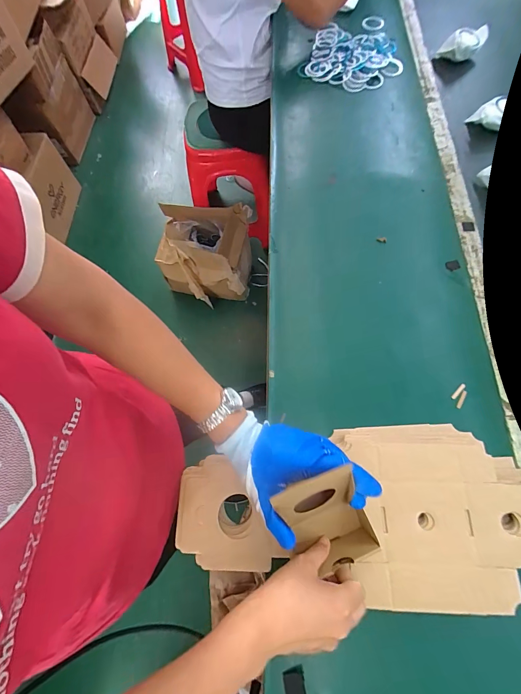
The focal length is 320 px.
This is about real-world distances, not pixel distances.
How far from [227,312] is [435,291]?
1025 mm

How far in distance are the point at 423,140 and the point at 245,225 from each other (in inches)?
26.27

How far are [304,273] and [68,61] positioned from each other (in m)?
2.18

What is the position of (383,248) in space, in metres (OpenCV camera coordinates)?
(0.229, -0.184, 0.593)

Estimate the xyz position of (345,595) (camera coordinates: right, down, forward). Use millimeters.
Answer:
(85, 250, 319)

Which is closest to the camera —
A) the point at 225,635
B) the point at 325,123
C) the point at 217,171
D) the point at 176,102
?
the point at 225,635

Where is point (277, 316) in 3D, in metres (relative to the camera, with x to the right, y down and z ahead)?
(0.030, -0.053, 0.545)

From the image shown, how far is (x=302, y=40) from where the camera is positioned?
85.9cm

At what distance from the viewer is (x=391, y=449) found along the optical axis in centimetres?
44.3

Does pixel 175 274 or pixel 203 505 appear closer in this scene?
pixel 203 505

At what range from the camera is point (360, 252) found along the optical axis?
23.19 inches

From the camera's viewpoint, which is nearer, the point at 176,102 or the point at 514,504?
the point at 514,504

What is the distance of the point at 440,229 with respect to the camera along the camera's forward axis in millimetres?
601

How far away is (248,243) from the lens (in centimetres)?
139.4

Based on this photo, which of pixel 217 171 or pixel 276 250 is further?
pixel 217 171

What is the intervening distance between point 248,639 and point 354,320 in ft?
1.44

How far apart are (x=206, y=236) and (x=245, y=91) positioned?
56.0 centimetres

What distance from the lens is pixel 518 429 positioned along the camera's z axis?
46.8 centimetres

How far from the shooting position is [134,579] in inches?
14.52

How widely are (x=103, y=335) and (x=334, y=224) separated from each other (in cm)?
47.6

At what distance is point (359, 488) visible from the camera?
0.35 metres

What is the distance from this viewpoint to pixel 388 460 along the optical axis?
0.44m

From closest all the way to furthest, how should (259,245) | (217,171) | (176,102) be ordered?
1. (217,171)
2. (259,245)
3. (176,102)
